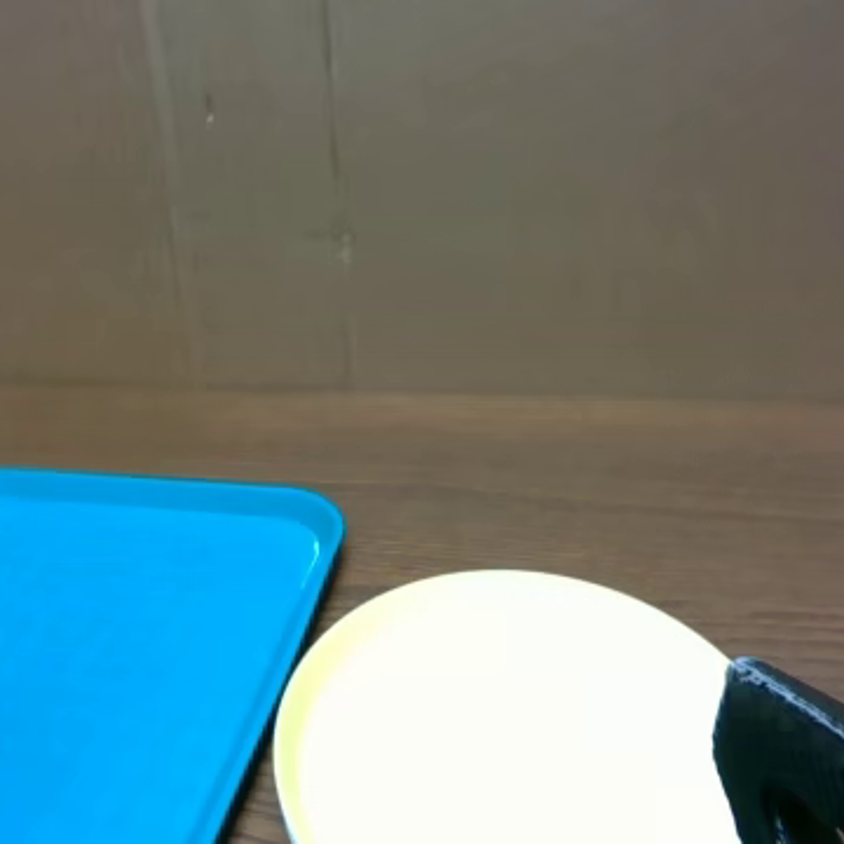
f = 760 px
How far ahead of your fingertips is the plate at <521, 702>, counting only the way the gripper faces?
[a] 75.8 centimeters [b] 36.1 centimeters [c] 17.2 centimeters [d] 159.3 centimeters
[c]
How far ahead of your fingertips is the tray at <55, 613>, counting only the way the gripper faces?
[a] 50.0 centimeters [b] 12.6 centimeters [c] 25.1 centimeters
[c]
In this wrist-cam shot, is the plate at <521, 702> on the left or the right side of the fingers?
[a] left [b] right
[b]
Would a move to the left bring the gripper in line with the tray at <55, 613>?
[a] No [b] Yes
[b]
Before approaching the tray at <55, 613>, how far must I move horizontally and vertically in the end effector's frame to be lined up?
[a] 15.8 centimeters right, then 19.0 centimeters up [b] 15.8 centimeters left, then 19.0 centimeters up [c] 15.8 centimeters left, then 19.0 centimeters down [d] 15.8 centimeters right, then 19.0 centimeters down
[c]
